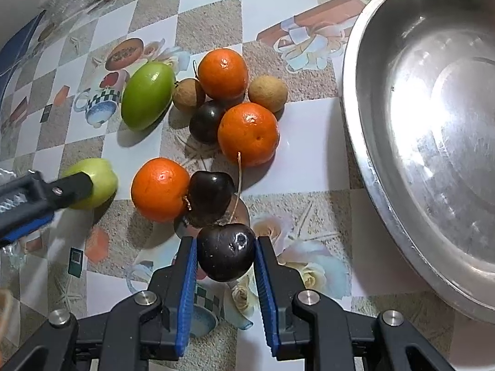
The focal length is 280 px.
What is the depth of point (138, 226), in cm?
20.0
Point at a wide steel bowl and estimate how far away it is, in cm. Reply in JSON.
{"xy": [399, 179], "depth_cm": 13.4}
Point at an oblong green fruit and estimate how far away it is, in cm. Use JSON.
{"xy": [148, 95], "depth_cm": 19.4}
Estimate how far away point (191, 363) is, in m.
0.155
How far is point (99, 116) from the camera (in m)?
0.254
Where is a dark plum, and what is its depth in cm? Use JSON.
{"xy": [205, 120], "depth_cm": 17.5}
